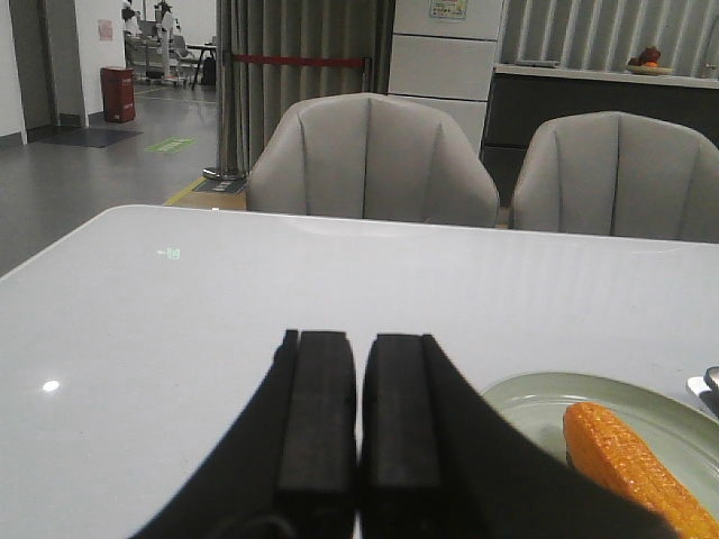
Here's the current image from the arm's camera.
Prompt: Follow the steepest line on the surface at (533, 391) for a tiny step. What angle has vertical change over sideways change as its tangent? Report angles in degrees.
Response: 48

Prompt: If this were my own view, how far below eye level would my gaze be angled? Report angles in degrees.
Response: 23

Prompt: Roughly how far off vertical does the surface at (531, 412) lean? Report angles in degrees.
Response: 74

